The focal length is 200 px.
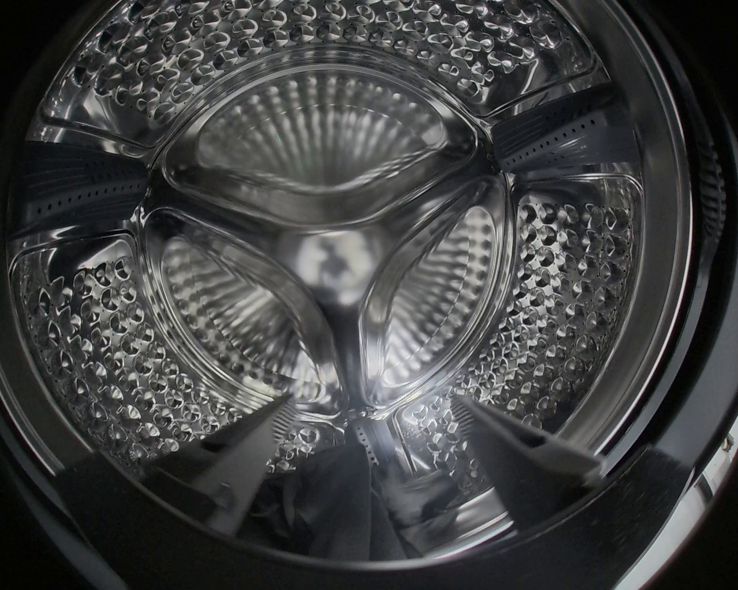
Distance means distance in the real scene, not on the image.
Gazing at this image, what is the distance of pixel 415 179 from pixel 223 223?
0.208 metres

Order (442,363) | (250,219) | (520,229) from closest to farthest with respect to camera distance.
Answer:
1. (250,219)
2. (520,229)
3. (442,363)

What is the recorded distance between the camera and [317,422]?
279 mm

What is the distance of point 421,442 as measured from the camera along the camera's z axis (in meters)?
0.234

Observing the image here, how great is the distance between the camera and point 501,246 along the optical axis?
0.247 m

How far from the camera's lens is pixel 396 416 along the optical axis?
0.288 m

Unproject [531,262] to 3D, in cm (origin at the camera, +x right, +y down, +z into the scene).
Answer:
(20.7, -4.0, 20.8)

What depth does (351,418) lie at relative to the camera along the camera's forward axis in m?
0.282

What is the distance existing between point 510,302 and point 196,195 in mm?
412

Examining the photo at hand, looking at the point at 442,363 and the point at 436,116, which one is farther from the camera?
the point at 442,363

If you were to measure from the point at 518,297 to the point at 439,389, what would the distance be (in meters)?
0.184

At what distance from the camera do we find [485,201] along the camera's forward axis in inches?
8.60

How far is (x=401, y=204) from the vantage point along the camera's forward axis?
0.193 metres

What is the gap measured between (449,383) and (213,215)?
0.388 meters

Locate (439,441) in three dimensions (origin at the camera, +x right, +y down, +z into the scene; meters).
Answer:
(0.094, 0.197, 0.220)

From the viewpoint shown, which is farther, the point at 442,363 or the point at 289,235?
the point at 442,363

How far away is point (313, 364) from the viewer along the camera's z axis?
0.257 meters
